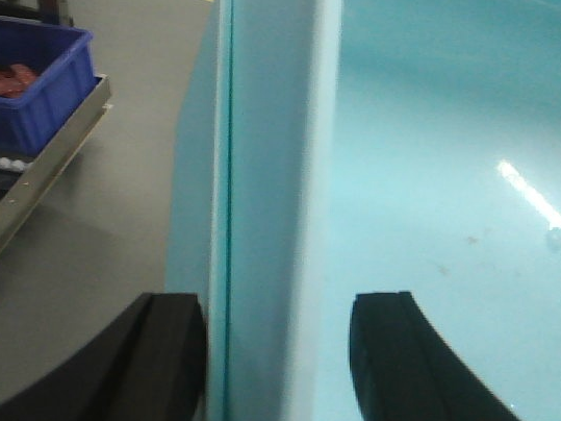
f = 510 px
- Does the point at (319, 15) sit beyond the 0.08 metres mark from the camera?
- Yes.
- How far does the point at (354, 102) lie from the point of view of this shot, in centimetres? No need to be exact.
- 23 centimetres.
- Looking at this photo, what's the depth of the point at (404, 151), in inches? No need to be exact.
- 8 inches.
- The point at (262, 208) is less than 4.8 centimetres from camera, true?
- No.
